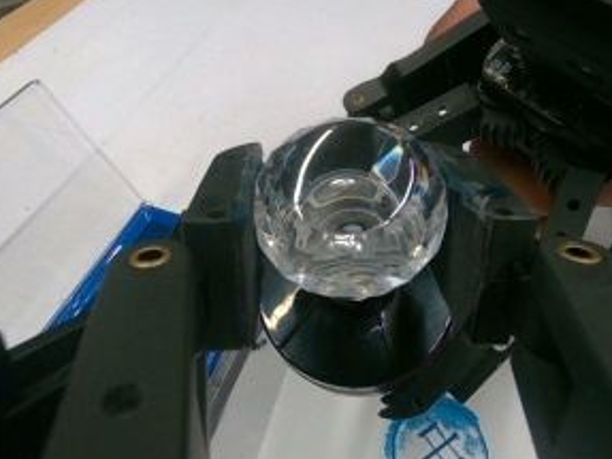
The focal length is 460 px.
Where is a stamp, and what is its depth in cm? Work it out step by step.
Pixel: (436, 442)
Edge pixels: (389, 433), (480, 433)
Span in pixels = 480 − 389 = 91 px
Actual span ≈ 3.9 cm
Distance = focal length × actual span ÷ span in pixels = 460 × 3.9 ÷ 91 = 19.7 cm
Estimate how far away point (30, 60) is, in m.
0.40
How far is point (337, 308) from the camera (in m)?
0.10
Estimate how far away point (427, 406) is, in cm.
12.2
